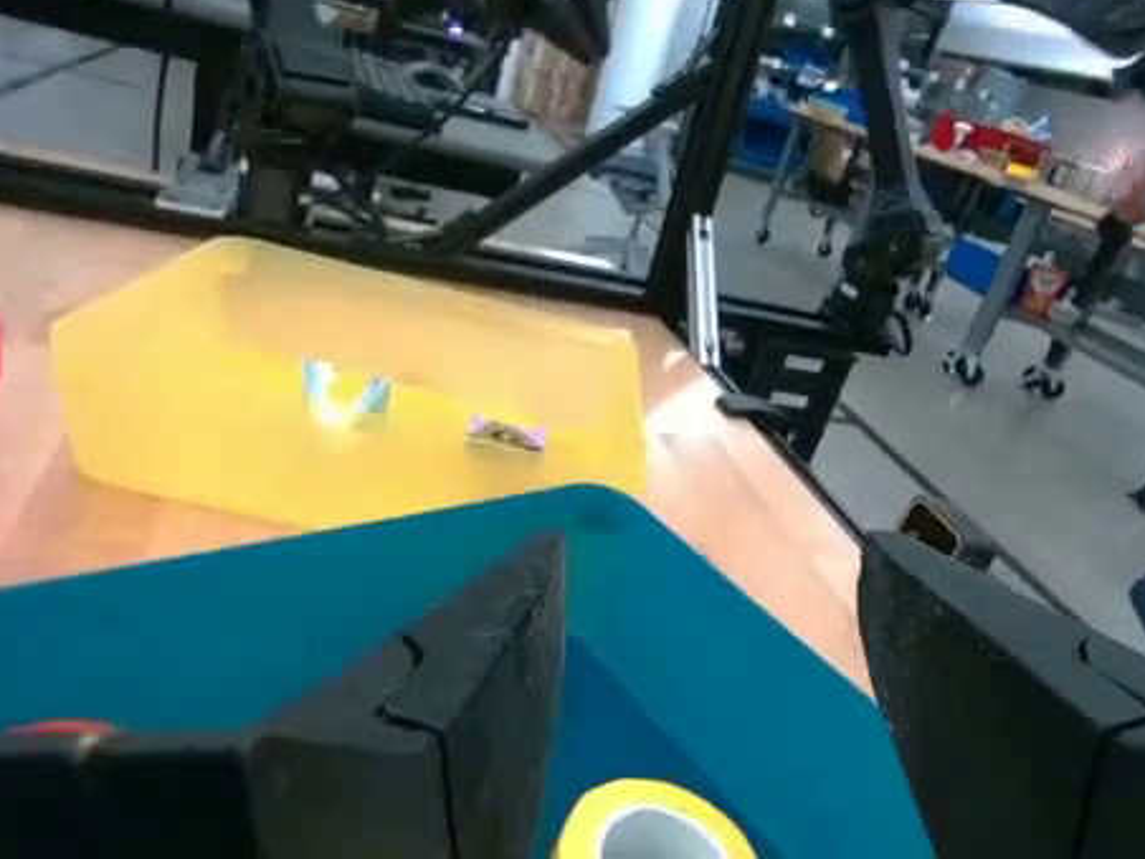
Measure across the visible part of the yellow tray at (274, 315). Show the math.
Real span ≈ 25.6 cm
Edge pixels: (53, 334), (644, 463)
Span in the image = √((644 − 53)² + (463 − 334)²) = 605 px
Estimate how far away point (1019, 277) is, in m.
4.20
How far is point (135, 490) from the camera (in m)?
0.35
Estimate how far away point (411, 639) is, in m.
0.07
